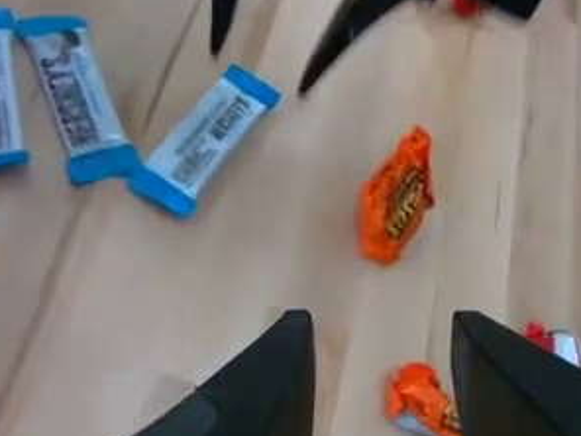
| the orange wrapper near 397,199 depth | 13 inches. |
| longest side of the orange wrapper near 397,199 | 3 inches. |
